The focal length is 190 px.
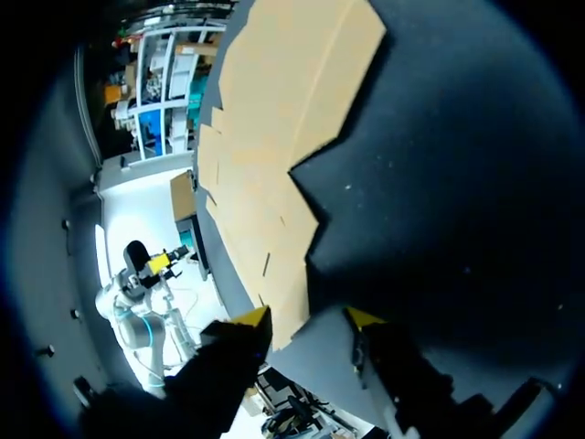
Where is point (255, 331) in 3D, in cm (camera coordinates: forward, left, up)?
(7.5, 2.2, -4.3)

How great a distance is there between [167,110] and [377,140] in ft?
11.046

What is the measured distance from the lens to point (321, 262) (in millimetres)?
123

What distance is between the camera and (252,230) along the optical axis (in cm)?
20.5

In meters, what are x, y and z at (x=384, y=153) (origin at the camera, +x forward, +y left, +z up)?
(0.071, -0.033, 0.034)

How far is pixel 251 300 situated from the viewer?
0.287 meters

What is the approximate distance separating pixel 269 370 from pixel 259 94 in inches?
113.88

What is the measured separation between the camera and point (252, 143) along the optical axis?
160 mm

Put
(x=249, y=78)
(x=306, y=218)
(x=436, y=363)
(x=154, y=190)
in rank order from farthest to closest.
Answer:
1. (x=154, y=190)
2. (x=249, y=78)
3. (x=306, y=218)
4. (x=436, y=363)

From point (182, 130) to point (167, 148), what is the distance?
0.577 metres

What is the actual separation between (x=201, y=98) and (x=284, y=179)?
2.562 meters

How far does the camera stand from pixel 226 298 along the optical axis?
21.92 inches

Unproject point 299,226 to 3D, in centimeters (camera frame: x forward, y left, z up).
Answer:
(13.0, 0.5, 0.6)

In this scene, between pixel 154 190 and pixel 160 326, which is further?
pixel 154 190

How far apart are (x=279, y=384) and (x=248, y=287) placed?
8.987ft

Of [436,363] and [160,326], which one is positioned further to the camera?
[160,326]

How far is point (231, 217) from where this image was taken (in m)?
0.264

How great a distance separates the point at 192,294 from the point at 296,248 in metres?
3.087

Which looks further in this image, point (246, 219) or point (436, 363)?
point (246, 219)

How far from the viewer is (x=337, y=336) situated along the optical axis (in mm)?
126

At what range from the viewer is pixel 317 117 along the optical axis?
0.300 ft

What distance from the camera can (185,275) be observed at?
249.5 centimetres

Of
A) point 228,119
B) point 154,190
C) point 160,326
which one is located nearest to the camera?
point 228,119
